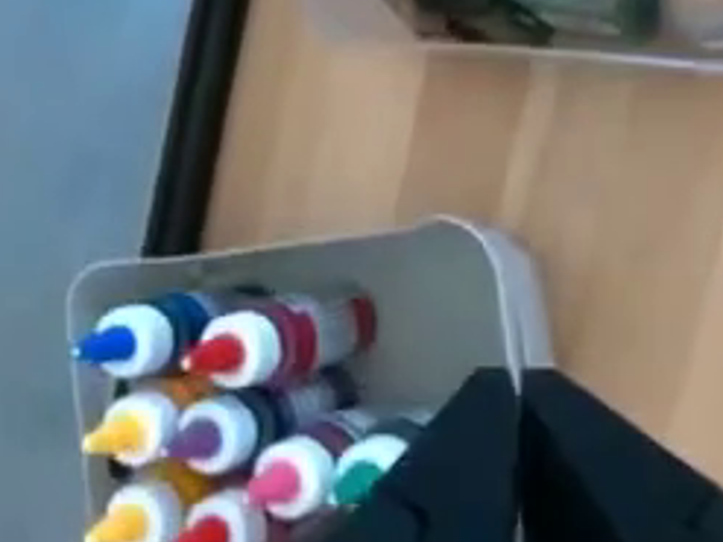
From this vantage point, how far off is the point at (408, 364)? Approximately 425 mm.
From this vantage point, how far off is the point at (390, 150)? Approximately 431 mm.
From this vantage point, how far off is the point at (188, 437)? Approximately 351 mm.
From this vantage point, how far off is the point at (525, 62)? Approximately 401 mm.
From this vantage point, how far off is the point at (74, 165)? Approximately 1582 mm.
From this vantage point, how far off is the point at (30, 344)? Approximately 1640 mm.
